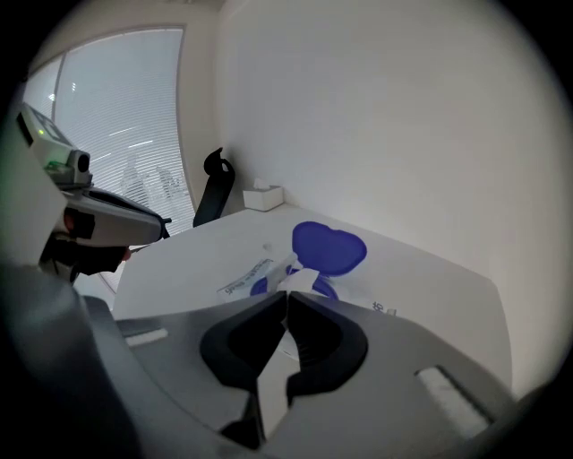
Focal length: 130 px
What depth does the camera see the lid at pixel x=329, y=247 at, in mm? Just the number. 190
